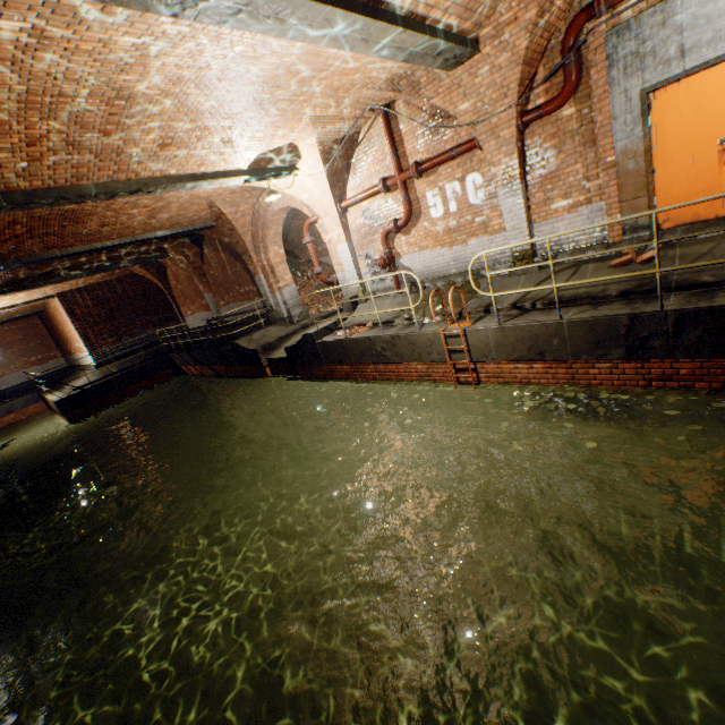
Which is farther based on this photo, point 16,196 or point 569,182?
point 569,182

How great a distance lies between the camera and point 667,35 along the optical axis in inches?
206

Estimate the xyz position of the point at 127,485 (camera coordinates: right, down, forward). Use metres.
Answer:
(-10.90, 5.70, 16.81)

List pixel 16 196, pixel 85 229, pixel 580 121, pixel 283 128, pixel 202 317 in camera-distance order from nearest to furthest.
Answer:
1. pixel 16 196
2. pixel 580 121
3. pixel 283 128
4. pixel 85 229
5. pixel 202 317

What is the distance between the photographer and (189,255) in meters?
16.5

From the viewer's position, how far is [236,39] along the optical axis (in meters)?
4.05

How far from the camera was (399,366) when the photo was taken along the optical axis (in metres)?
8.52

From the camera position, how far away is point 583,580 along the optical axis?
6629mm

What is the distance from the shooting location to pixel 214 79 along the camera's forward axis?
505 centimetres

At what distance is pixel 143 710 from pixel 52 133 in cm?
1051

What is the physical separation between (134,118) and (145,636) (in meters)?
11.5

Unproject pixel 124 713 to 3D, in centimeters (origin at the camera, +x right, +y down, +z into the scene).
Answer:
(-491, 721, 746)

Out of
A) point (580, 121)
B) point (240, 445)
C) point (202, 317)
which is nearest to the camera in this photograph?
point (580, 121)

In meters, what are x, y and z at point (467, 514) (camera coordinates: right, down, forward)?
(2.49, 3.63, 8.62)

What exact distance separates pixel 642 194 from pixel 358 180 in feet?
20.9

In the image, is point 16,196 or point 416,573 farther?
point 416,573

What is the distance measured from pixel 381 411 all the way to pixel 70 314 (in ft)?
56.7

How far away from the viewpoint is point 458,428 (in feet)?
26.8

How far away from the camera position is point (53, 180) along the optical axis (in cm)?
580

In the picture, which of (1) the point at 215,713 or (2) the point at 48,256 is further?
(2) the point at 48,256

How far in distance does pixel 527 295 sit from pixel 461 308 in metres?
1.34

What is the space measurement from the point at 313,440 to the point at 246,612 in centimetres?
558

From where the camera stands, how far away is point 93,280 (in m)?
18.1
